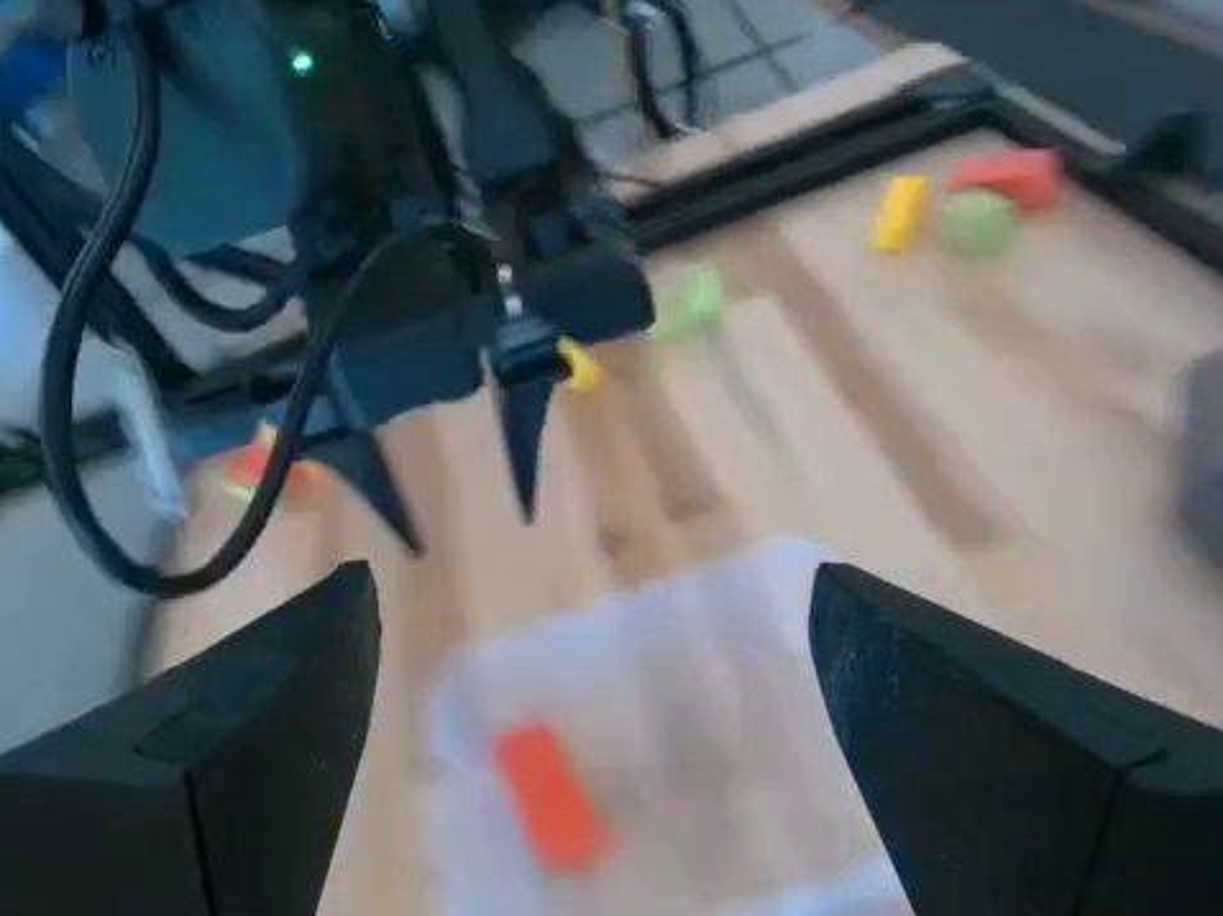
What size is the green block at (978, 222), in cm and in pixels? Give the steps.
Physical span: about 4.3 cm
Edges: (978, 193), (978, 257)
Apparent span = 257 - 193 = 64 px
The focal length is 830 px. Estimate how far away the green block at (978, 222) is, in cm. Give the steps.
Distance = focal length * physical span / apparent span = 830 * 4.3 / 64 = 55.8 cm
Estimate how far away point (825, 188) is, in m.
0.70
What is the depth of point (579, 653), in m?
0.40
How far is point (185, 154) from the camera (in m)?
0.22
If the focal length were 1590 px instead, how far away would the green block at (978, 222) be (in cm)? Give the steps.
Distance = focal length * physical span / apparent span = 1590 * 4.3 / 64 = 106.8 cm
